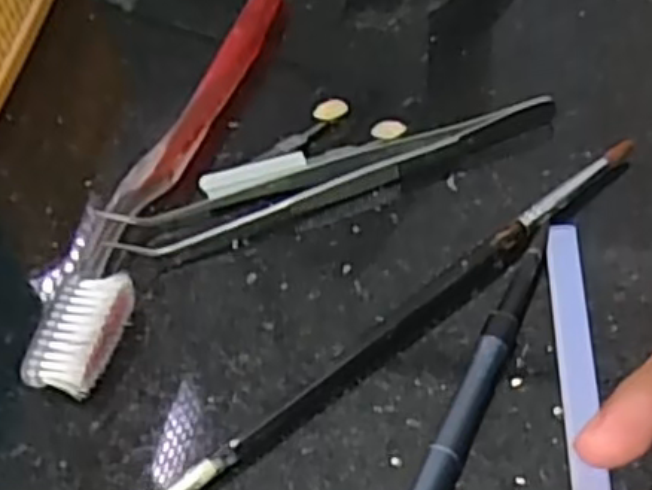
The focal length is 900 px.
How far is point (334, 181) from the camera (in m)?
0.278
